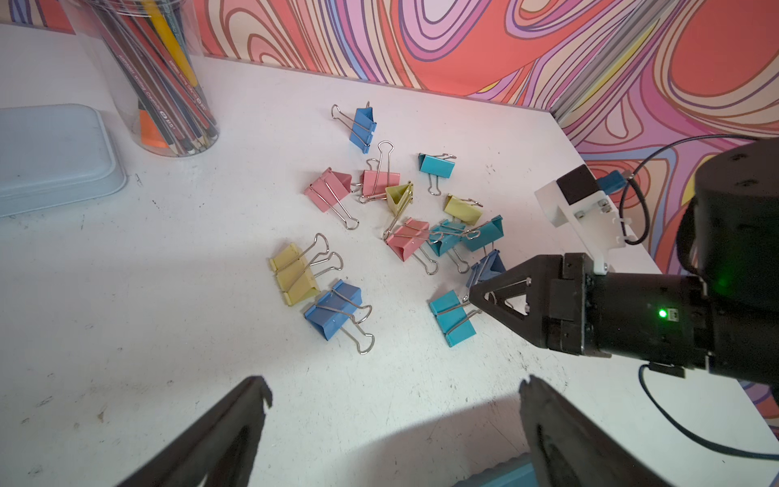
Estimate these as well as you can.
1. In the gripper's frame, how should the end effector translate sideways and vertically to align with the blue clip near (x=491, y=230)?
Right by 12.8 centimetres, down by 5.9 centimetres
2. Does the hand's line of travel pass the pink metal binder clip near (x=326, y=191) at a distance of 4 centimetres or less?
No
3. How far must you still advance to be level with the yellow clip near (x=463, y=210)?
30.7 centimetres
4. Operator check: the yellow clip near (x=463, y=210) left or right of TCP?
Right
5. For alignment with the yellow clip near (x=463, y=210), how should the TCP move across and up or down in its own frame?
Right by 10.6 centimetres, down by 5.6 centimetres
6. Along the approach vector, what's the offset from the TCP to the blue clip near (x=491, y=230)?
25.0 centimetres
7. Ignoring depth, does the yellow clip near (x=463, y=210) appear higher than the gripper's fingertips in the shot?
Yes
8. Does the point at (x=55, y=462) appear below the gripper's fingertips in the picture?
Yes
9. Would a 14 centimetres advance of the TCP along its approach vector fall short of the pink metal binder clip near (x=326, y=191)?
Yes
